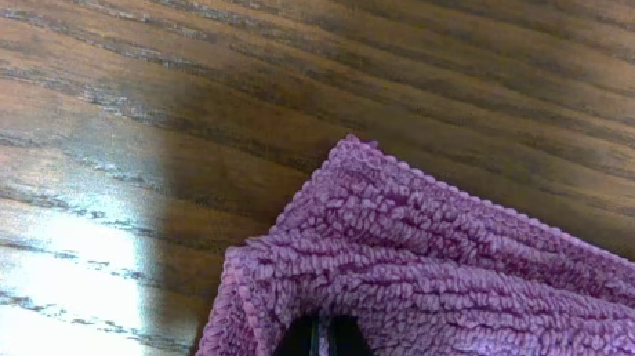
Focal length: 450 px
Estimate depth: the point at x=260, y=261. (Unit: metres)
0.086 metres.
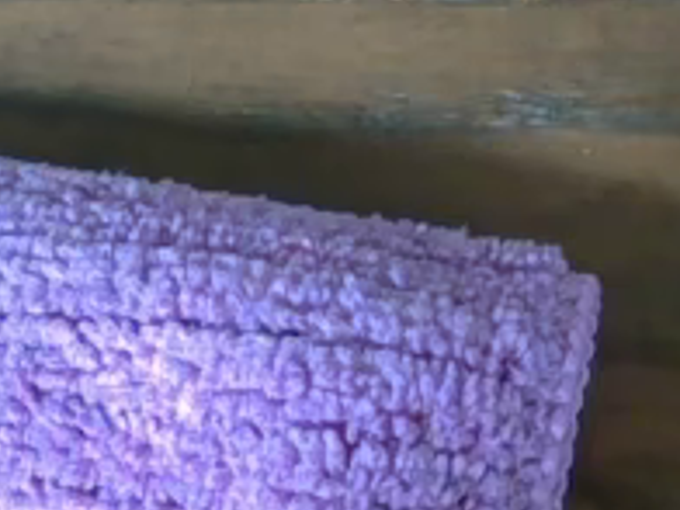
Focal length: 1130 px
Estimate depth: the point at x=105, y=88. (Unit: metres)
0.148 metres.
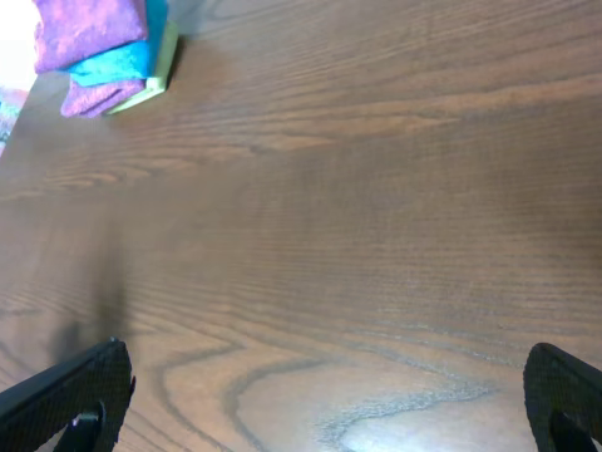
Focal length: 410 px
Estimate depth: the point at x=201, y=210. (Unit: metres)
0.426 metres.
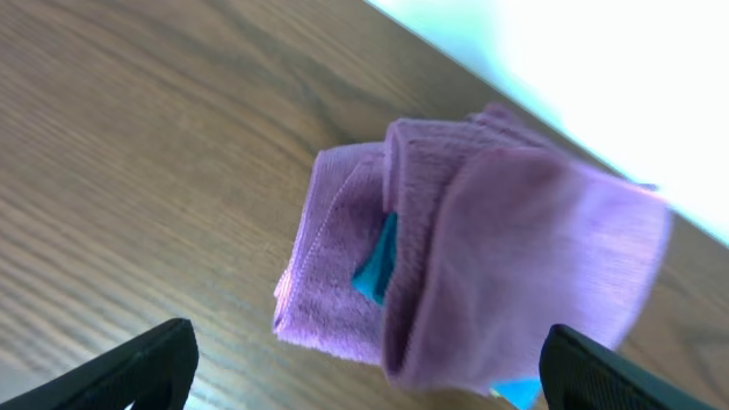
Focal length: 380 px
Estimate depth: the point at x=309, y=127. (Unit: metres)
0.288 metres.
